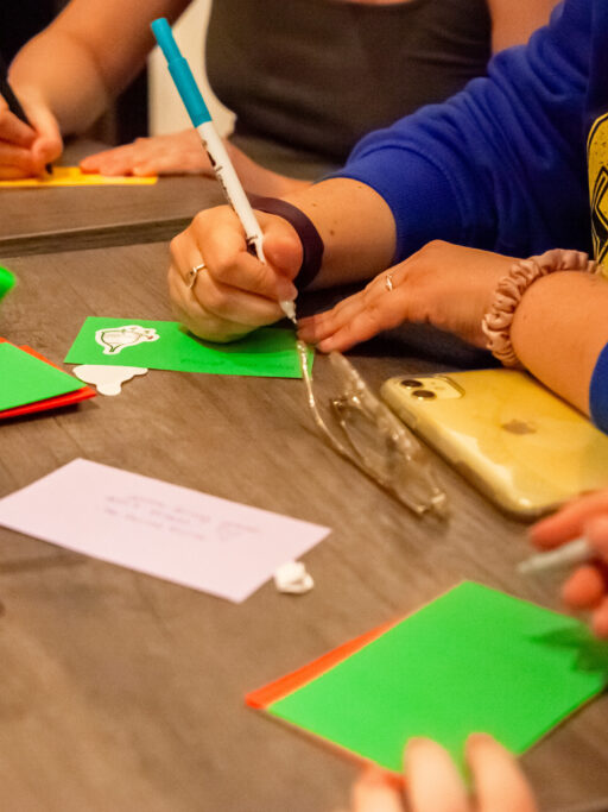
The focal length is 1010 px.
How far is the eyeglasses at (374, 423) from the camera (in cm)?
61.8
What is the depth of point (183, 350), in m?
0.778
